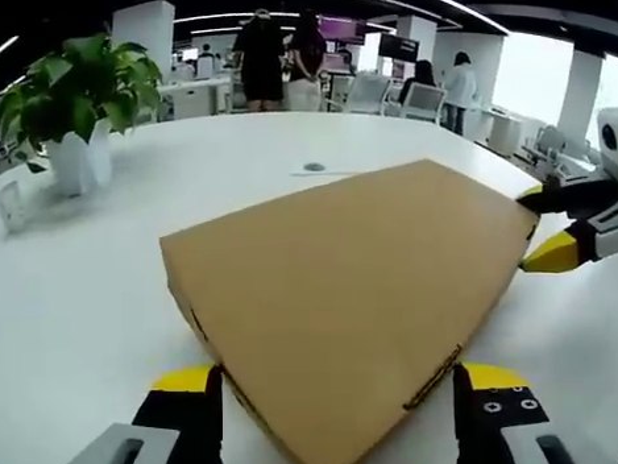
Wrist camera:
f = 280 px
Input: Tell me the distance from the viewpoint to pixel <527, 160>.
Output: 3.45m
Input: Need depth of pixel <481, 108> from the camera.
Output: 3.41m
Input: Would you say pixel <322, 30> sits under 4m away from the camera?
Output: yep
